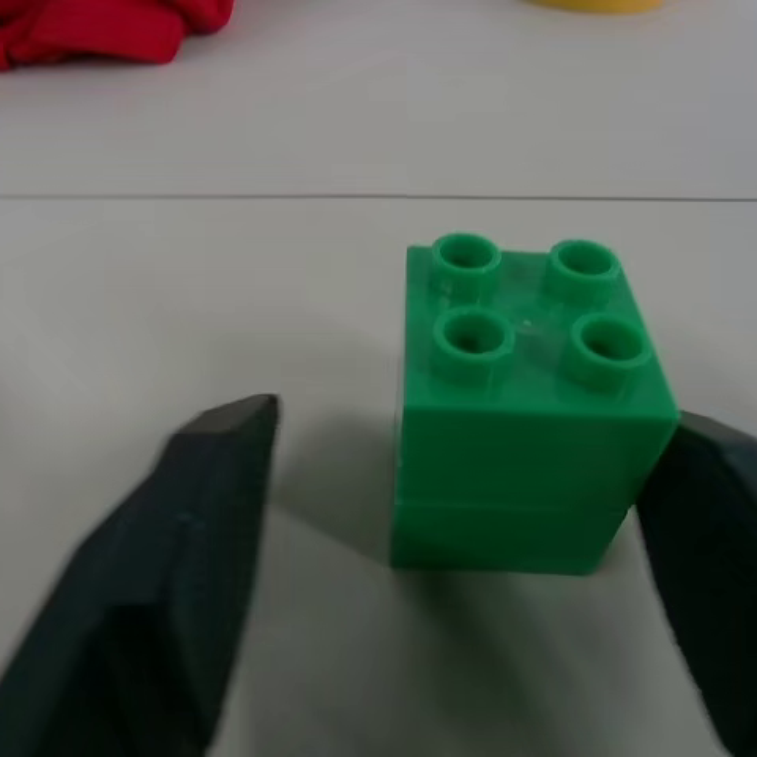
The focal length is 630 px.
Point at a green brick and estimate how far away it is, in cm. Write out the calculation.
Location: (532, 423)
Endpoints: (402, 398), (679, 414)
Span in pixels = √((679 − 402)² + (414 − 398)²) = 277 px
Actual span ≈ 3.3 cm
Distance from the camera = focal length × actual span / span in pixels = 630 × 3.3 / 277 = 7.5 cm
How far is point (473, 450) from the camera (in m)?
0.079
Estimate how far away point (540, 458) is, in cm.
7.9
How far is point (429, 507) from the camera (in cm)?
8.8
